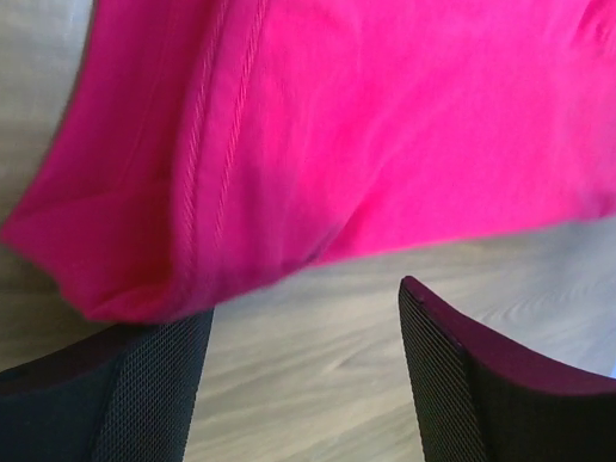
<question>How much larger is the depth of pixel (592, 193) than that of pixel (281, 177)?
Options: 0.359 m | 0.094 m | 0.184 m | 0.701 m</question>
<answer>0.184 m</answer>
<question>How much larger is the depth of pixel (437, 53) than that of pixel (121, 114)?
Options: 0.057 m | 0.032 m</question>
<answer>0.057 m</answer>
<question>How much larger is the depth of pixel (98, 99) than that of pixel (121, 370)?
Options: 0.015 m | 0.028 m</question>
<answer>0.028 m</answer>
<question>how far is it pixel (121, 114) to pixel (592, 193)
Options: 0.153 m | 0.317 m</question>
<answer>0.317 m</answer>
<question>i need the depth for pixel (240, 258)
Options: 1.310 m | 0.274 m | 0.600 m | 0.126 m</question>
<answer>0.126 m</answer>
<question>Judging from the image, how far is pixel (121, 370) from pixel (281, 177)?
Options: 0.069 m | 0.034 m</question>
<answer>0.069 m</answer>
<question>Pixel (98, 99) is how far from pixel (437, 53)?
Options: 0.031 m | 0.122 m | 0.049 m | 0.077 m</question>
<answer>0.122 m</answer>
